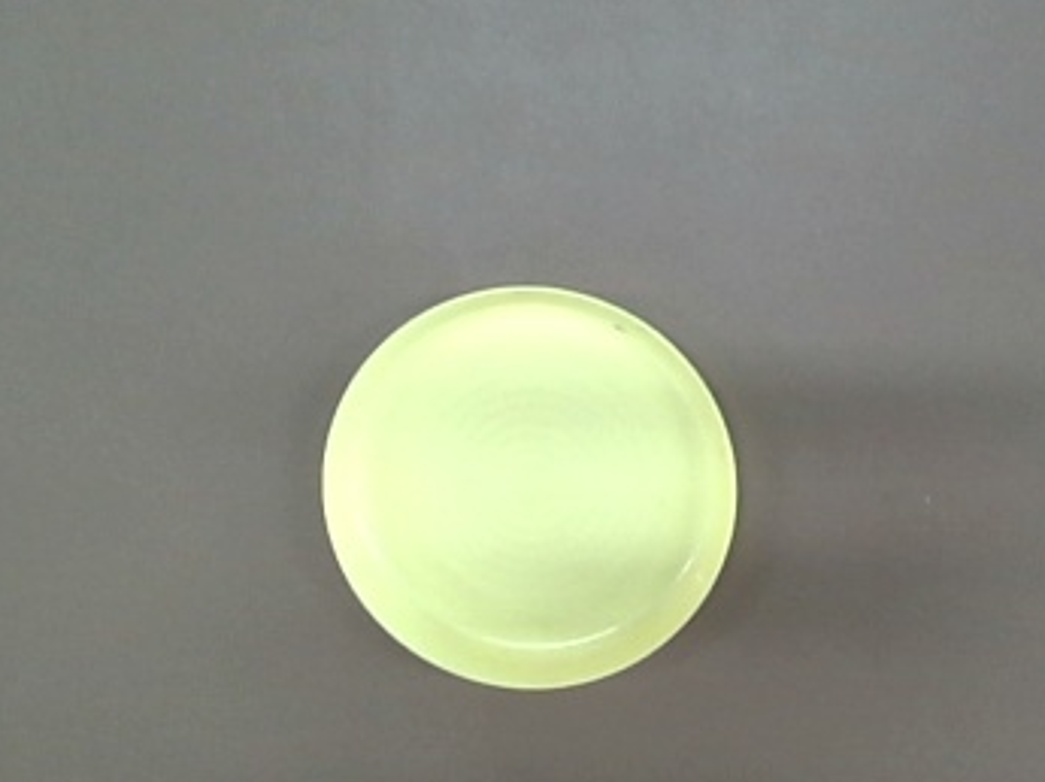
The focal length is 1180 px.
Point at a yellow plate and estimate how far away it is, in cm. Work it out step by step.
Pixel: (525, 462)
Edges: (325, 487), (734, 487)
Apparent size = 734 - 325 = 409 px
Physical size ≈ 18.5 cm
Depth = focal length · physical size / apparent size = 1180 · 18.5 / 409 = 53.4 cm
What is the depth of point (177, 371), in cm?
53.8
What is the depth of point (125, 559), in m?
0.55
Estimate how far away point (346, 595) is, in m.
0.56
